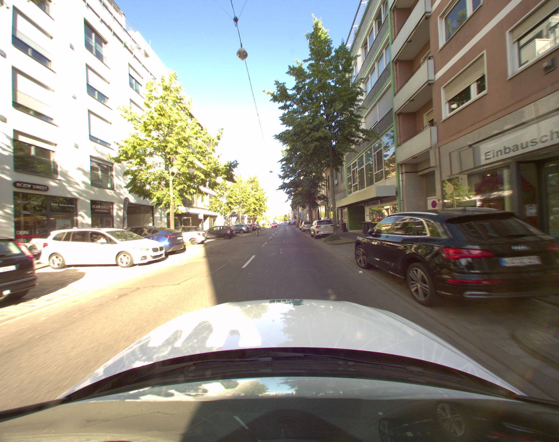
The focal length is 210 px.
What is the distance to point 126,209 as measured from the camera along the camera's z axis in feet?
53.4

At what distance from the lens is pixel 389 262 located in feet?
15.6

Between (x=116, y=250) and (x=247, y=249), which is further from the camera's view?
(x=247, y=249)

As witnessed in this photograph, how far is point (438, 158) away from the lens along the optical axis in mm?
8937

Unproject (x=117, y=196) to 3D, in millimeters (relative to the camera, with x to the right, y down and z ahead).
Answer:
(-12492, -1728, 15748)

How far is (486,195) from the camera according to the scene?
8136mm

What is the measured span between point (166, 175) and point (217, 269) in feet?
34.5

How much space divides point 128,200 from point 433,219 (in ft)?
65.5

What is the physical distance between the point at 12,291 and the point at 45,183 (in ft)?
33.9

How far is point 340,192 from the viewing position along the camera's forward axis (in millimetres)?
24309

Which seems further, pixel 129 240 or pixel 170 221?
pixel 170 221

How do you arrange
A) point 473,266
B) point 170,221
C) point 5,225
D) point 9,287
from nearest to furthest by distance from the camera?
point 473,266 → point 9,287 → point 5,225 → point 170,221

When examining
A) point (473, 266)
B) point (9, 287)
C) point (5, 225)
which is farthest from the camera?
point (5, 225)

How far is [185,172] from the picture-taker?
1475 cm

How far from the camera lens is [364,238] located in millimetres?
6067

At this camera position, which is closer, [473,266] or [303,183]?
[473,266]

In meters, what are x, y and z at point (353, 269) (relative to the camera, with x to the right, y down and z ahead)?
(2.11, 1.49, 6.35)

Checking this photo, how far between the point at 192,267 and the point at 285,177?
20117 millimetres

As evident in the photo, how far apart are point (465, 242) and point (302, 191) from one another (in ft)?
70.8

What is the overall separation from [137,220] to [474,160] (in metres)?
25.1

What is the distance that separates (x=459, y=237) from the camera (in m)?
3.21

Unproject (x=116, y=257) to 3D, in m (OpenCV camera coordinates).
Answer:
(-6.61, 1.48, 8.26)

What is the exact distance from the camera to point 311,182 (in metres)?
25.9
